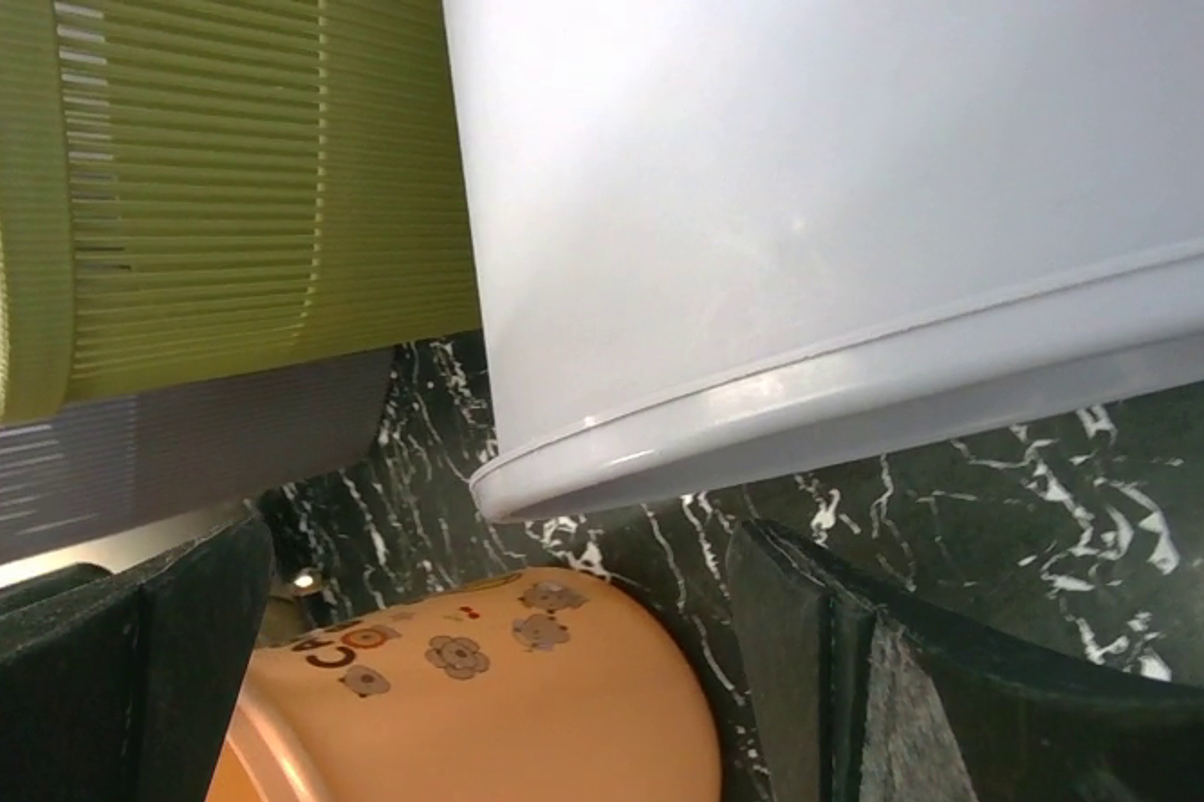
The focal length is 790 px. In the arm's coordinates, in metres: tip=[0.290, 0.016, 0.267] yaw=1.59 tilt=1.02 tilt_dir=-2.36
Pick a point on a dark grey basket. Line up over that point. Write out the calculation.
Dark grey basket: at (20, 488)
Going straight down, the gripper lands at: (971, 396)
Error right in the image ≈ -0.414 m
Error up in the image ≈ -0.074 m
Image right, in the arm's axes = (cos(yaw), sin(yaw)) = (cos(1.59), sin(1.59)) = (-0.019, 1.000)
Image up, in the arm's axes = (-sin(yaw), cos(yaw)) = (-1.000, -0.019)
Move = error right · image right + error up · image up = -0.414 · (-0.019, 1.000) + (-0.074) · (-1.000, -0.019) = (0.082, -0.413) m
New position = tip + move = (0.290, 0.016) + (0.082, -0.413) = (0.372, -0.397) m
Distance to move = √(0.082² + (-0.413)²) = 0.421 m
Lined up already (within 0.02 m)? 0.421 ≥ 0.02, so no
